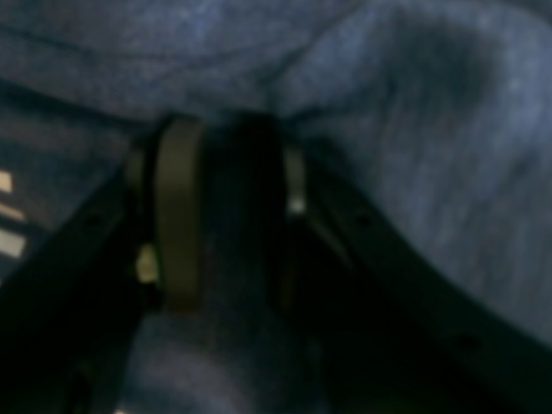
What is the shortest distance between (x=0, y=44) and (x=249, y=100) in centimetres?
6.2

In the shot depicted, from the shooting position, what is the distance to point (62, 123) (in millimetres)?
107

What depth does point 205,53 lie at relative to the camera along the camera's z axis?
0.322 feet

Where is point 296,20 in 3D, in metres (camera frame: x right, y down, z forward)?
(0.004, -0.041, 0.099)

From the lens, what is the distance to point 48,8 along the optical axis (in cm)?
10.0

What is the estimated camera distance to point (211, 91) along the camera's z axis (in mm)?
102

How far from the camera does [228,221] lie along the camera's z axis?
0.110 m

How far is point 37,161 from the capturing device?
0.109m

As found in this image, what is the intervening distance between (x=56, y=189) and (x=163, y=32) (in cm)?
4.8

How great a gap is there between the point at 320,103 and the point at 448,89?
0.088ft

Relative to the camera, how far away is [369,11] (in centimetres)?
9.9

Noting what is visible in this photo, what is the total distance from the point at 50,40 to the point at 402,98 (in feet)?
0.270

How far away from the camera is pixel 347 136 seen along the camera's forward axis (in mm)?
104

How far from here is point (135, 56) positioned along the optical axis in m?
0.099

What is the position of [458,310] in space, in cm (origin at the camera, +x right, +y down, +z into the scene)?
(2.4, 1.4, 6.5)

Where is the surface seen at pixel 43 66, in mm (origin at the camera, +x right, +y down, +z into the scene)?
(-56, -34, 102)
